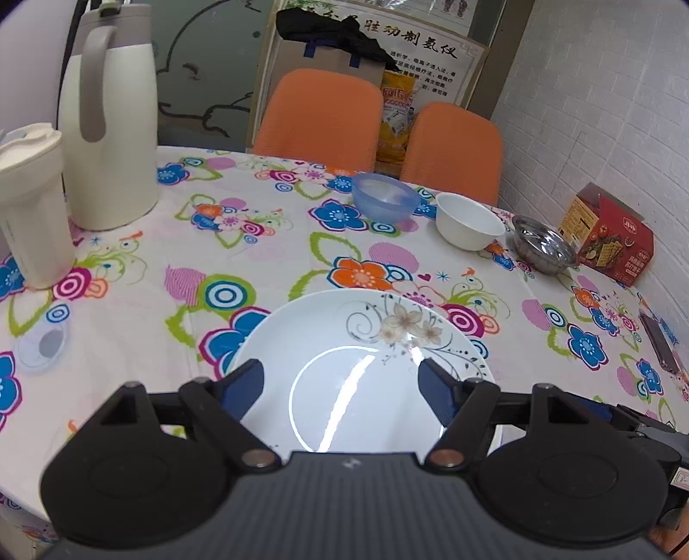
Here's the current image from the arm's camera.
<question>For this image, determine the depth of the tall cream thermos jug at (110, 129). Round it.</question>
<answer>22 cm</answer>
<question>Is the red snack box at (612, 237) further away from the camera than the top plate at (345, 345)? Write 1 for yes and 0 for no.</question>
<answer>1</answer>
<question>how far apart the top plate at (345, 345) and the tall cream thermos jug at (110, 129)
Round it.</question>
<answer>31 cm</answer>
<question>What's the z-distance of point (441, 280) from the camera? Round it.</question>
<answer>38 cm</answer>
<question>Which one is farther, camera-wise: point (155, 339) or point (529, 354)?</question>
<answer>point (529, 354)</answer>
